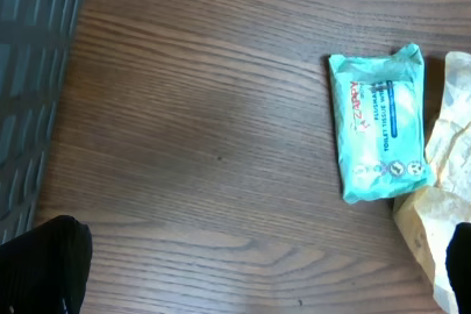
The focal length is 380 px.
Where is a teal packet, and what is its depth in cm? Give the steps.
Pixel: (376, 83)
Edge pixels: (376, 57), (389, 197)
Apparent size = √((389 − 376)² + (197 − 57)²) = 141 px
True size ≈ 11.9 cm
Depth = focal length × true size / apparent size = 380 × 11.9 / 141 = 32.1 cm
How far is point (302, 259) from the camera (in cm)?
34.0
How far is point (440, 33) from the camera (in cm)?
33.5
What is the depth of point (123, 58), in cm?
30.7
